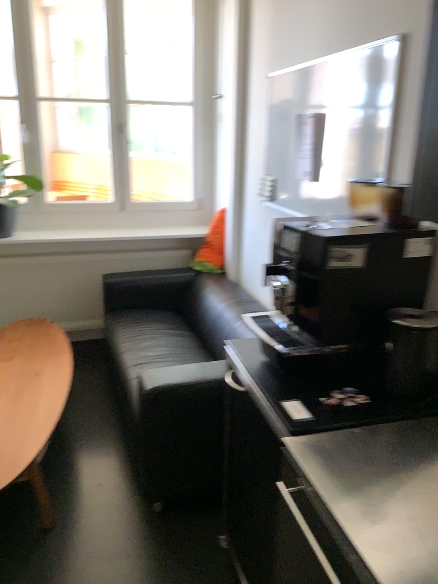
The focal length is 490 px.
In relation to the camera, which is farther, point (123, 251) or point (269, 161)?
point (123, 251)

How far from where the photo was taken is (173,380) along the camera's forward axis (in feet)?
6.50

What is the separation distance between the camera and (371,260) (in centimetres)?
136

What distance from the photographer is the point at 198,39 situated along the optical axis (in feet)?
11.8

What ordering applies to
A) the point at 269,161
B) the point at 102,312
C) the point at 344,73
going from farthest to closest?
1. the point at 102,312
2. the point at 269,161
3. the point at 344,73

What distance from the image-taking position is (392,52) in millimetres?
1596

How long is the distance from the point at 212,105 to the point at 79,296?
1.78m

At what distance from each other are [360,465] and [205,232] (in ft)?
9.63

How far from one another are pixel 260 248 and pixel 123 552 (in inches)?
73.9

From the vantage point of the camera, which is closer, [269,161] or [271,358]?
[271,358]

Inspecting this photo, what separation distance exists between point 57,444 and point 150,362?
67 cm

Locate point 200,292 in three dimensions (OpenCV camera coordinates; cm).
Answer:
(-11, 4, 317)

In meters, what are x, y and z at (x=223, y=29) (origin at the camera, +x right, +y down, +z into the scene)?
(0.04, -1.90, 3.61)

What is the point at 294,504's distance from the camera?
1.08m

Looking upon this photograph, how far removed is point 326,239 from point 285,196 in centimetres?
137

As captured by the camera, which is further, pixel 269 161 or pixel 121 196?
pixel 121 196

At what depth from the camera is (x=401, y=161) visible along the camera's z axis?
55.2 inches

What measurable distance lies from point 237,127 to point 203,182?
631 millimetres

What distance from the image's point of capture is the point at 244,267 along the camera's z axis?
11.2 ft

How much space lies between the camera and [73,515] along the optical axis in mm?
2105

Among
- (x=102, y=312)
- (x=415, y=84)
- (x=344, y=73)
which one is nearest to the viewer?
(x=415, y=84)

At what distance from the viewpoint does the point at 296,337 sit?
58.2 inches

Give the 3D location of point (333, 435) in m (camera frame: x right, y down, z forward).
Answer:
(0.28, 0.37, 1.19)
